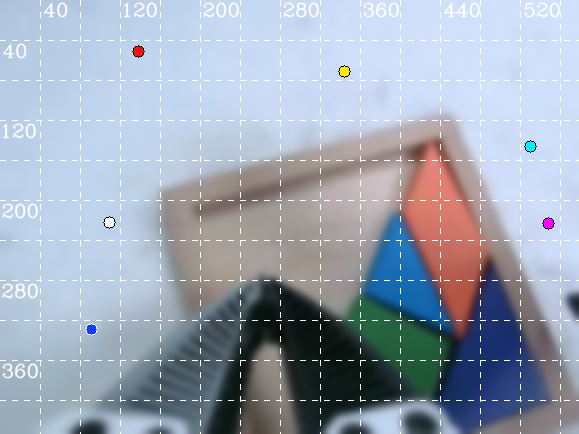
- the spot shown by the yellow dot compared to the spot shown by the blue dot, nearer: The spot shown by the blue dot
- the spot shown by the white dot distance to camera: 15.9 cm
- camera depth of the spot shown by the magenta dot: 16.7 cm
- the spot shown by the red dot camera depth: 18.1 cm
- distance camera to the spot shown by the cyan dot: 17.7 cm
